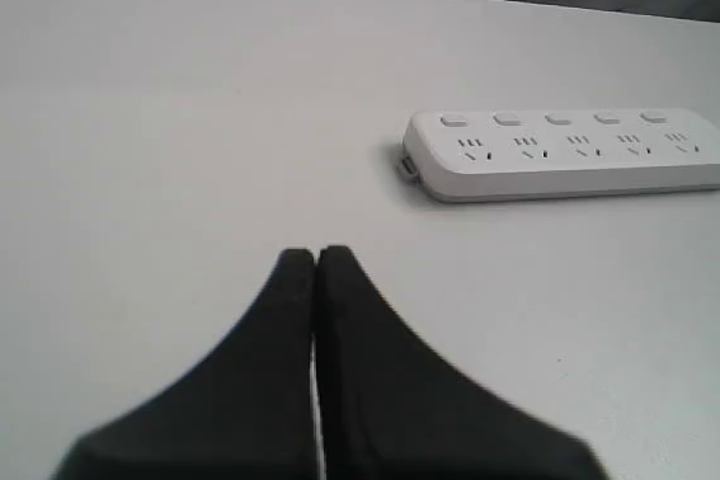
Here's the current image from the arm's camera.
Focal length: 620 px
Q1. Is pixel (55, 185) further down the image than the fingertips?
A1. No.

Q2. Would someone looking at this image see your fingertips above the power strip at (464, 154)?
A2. No.

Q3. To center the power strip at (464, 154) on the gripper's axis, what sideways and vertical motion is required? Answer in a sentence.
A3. The gripper should go 3.7 in to the right and 2.7 in down.

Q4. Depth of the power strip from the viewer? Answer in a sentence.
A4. It's about 15.5 in away.

